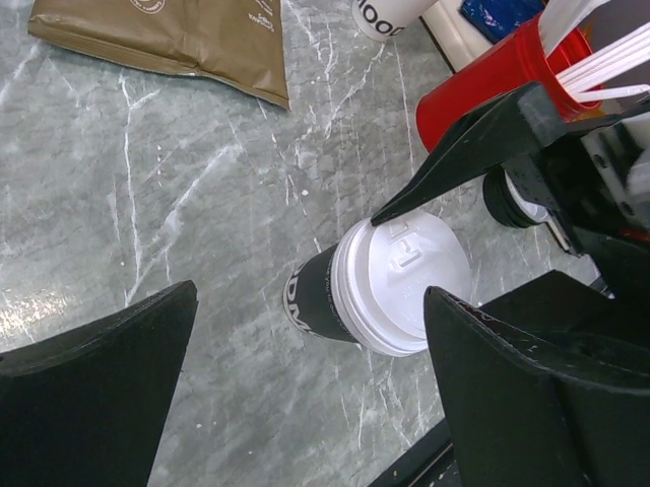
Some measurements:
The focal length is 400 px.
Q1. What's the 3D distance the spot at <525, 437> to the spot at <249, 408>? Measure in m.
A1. Roughly 0.258 m

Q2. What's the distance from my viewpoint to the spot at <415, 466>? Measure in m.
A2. Roughly 0.371 m

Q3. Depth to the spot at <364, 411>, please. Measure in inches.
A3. Roughly 13.7 in

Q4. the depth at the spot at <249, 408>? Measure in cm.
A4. Roughly 29.9 cm

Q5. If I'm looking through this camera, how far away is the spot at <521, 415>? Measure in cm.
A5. Roughly 7.6 cm

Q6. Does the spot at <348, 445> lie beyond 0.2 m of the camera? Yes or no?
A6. Yes

